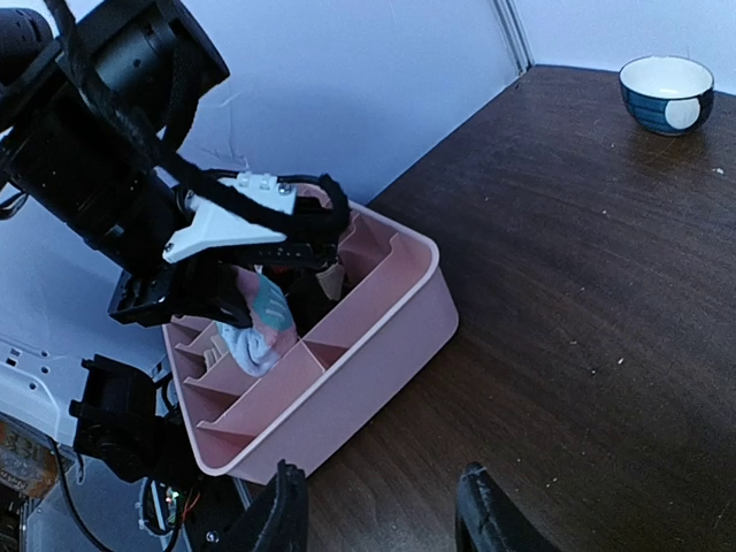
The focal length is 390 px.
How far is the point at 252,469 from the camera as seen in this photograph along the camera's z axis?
23.9cm

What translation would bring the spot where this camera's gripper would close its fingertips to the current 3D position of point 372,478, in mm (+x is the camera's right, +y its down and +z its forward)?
(-3, 99, 173)

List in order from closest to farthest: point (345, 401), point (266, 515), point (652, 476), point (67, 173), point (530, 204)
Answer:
point (266, 515) < point (67, 173) < point (652, 476) < point (345, 401) < point (530, 204)

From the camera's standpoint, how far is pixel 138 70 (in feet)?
0.429

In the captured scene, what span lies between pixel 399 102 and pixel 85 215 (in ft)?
1.559

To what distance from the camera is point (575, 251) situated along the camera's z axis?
1.014 ft

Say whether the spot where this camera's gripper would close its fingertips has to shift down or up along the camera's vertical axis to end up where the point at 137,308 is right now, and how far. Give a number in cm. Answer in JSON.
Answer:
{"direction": "up", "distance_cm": 3.5}

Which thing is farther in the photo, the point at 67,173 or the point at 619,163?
the point at 619,163

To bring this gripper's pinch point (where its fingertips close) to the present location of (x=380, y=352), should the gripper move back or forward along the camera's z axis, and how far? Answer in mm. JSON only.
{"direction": "forward", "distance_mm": 173}

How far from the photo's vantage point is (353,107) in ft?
1.660

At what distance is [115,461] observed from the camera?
0.817 feet

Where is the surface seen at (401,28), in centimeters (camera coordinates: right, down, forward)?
(4.0, -35.5, 48.8)

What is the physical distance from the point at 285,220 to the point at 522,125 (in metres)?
0.405

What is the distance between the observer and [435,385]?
0.295 m

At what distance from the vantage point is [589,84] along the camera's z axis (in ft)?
1.509

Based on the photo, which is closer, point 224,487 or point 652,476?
point 652,476

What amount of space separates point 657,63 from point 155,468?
67.8cm

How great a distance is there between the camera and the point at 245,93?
1.404 feet

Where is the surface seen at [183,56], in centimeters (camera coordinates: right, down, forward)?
(-8.1, -9.3, 13.5)

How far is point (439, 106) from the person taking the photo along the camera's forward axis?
22.58 inches

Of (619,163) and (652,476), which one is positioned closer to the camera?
(652,476)

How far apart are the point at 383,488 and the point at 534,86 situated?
57.3 cm

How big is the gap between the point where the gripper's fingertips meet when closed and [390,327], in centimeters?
17.0

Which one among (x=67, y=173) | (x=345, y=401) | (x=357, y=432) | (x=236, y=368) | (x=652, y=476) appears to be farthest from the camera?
(x=236, y=368)

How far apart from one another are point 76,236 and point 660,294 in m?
0.608

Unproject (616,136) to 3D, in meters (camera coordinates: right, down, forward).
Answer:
(0.281, -0.159, 0.371)
